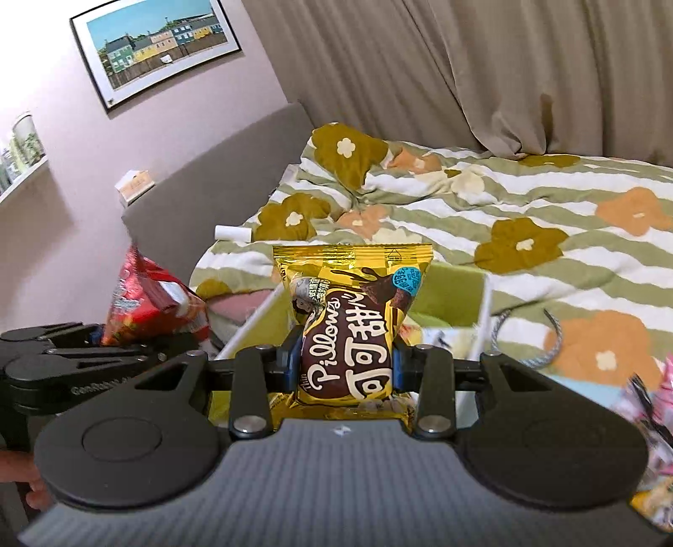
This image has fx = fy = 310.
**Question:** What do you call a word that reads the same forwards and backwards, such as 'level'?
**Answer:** A word that reads the same in both directions is called a palindrome.

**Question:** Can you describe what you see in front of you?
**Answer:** A shiny yellow and brown snack bag labelled Pillows is held up between my gripper's jaws. Behind it are an open box with a green inside and a bed with striped, flowered bedding. A red packet is by another gripper on the left, and a framed picture and curtains are in the background.

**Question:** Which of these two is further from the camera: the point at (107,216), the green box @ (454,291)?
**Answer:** Of the point at (107,216) and the green box @ (454,291), the one sitting further away is the point at (107,216).

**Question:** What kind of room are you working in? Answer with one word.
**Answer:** Bedroom

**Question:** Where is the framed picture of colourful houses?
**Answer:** It is hanging on the wall above the grey headboard.

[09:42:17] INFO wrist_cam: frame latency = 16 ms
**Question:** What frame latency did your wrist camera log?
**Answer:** 16 ms

